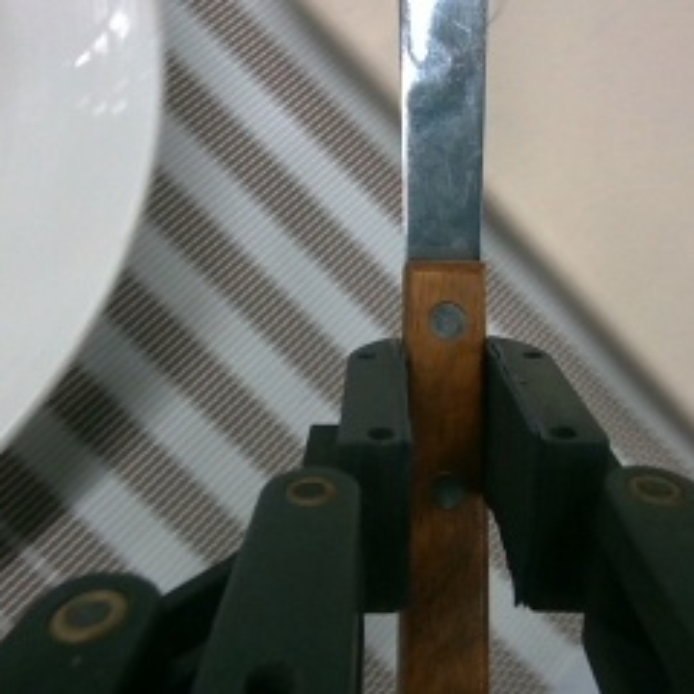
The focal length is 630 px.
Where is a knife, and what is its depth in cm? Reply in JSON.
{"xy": [440, 657], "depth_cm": 9.2}
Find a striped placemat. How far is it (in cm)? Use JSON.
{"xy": [258, 290], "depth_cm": 15.5}
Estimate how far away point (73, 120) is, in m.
0.129
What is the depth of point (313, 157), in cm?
16.2
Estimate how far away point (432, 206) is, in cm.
9.4
